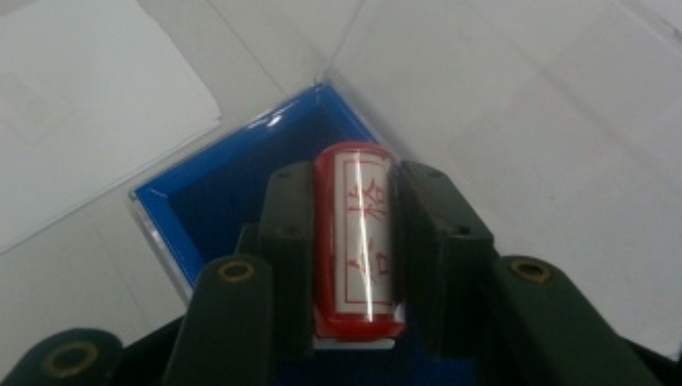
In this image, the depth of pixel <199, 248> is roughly 147 mm.
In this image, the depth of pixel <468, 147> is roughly 188 mm.
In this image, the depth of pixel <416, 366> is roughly 141 mm.
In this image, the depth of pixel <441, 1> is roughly 216 mm.
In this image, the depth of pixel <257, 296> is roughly 62 mm.
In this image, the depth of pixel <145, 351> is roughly 63 mm.
